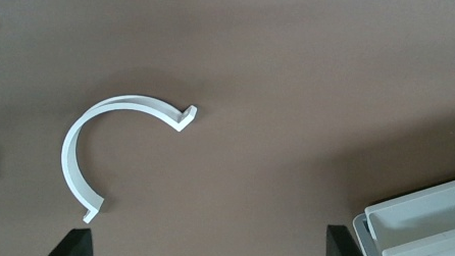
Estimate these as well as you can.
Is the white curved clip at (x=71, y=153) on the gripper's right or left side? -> left
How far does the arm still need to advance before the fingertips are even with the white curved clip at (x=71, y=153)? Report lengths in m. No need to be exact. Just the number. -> 0.29
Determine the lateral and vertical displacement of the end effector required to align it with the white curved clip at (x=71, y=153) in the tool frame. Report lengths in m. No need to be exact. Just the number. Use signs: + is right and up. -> [-0.18, -0.04]
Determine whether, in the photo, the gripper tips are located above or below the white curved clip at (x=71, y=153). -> below
